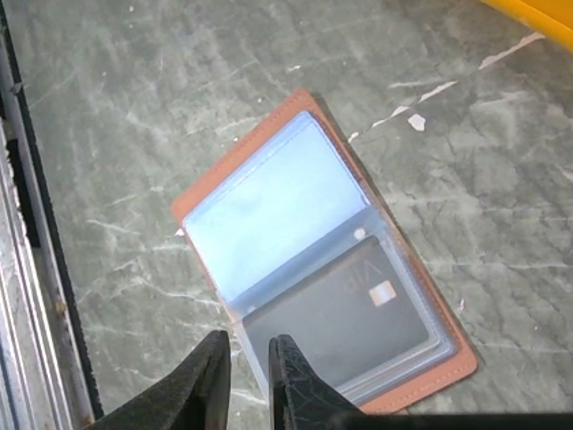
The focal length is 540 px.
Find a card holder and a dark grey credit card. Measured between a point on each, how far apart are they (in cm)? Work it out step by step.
Card holder: at (306, 260), depth: about 26.6 cm
Dark grey credit card: at (351, 316), depth: about 25.2 cm
Offset in the image plane: about 3.3 cm
Depth offset = 26.6 - 25.2 = 1.4 cm
Total distance = sqrt(offset in the image plane^2 + depth offset^2) = sqrt(3.3^2 + 1.4^2) = 3.6 cm
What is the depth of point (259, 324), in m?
0.278
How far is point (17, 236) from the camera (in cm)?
40.9
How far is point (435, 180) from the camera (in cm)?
24.1
